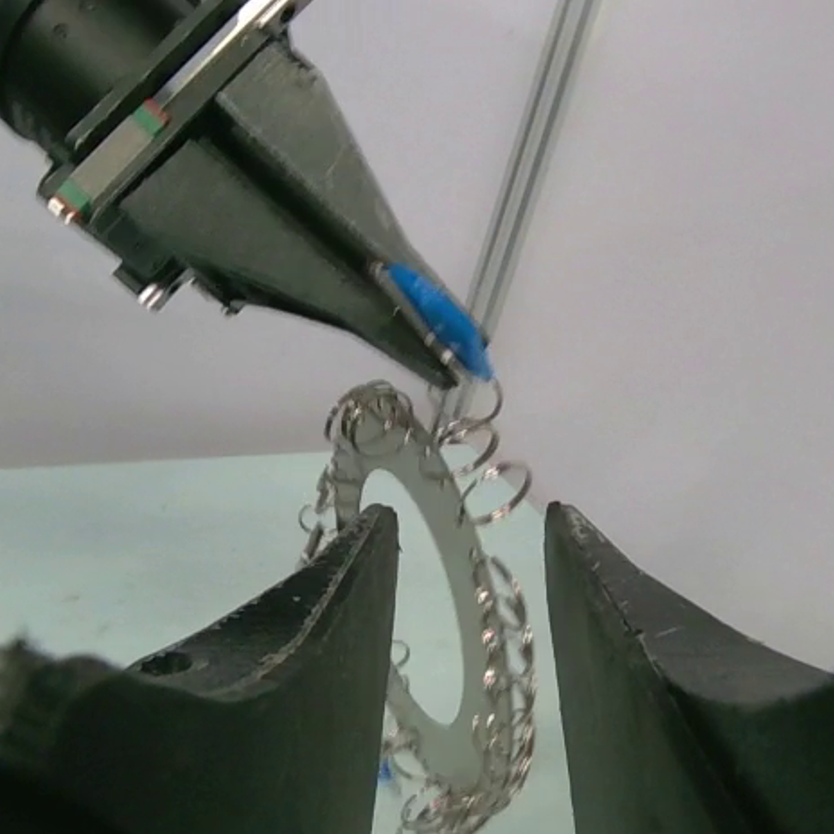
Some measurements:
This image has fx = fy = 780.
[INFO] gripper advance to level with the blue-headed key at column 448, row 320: 5cm
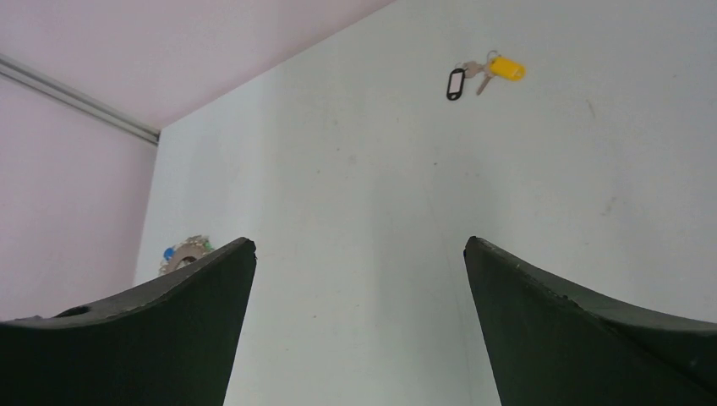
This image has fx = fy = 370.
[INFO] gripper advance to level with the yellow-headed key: 34cm
